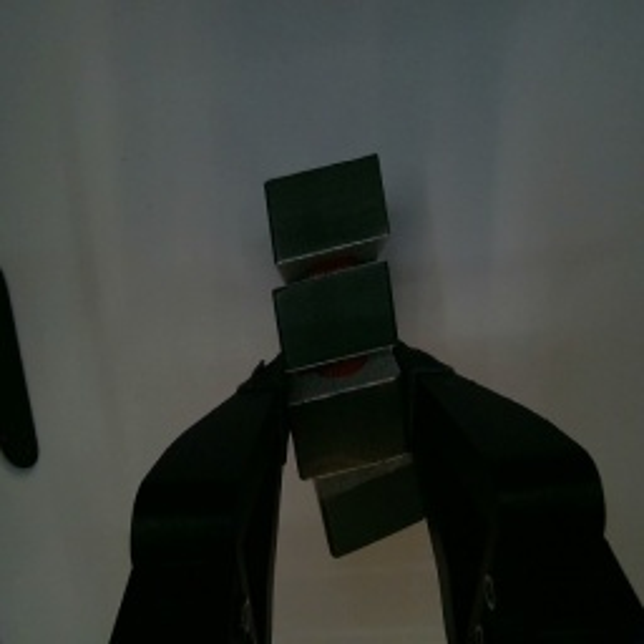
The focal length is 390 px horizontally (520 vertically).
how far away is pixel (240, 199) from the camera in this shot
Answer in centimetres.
About 17.3cm
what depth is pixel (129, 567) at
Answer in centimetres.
About 20.1cm
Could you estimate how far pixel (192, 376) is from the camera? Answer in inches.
About 7.3in
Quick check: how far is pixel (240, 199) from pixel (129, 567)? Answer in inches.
About 6.0in
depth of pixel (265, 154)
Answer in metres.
About 0.170m
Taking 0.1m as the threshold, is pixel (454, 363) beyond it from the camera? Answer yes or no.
Yes
